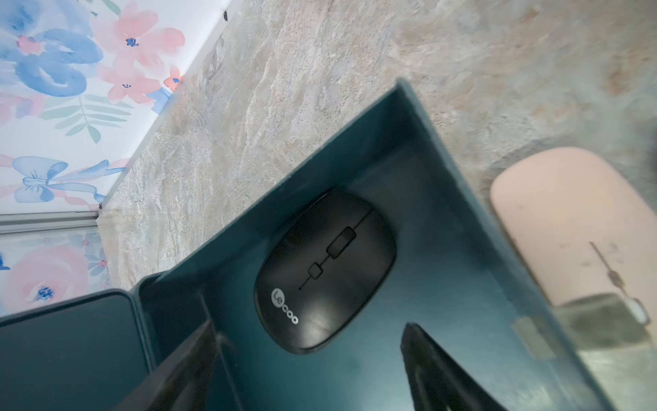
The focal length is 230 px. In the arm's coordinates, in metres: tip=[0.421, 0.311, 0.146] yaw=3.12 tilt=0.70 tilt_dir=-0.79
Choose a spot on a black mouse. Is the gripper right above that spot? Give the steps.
Black mouse: at (325, 269)
Where the gripper would land: (348, 306)
Error right in the picture ≈ -0.013 m
Error up in the picture ≈ 0.018 m
Picture right, in the arm's axes = (cos(yaw), sin(yaw)) = (cos(3.12), sin(3.12)) = (-1.000, 0.022)
Picture up, in the arm's axes = (-sin(yaw), cos(yaw)) = (-0.022, -1.000)
Move = error right * picture right + error up * picture up = -0.013 * (-1.000, 0.022) + 0.018 * (-0.022, -1.000) = (0.013, -0.018) m
New position = tip + move = (0.421, 0.311) + (0.013, -0.018) = (0.434, 0.293) m
Distance to move = sqrt(0.013^2 + (-0.018)^2) = 0.022 m
Lined up (within 0.02 m)? 0.022 >= 0.02, so no
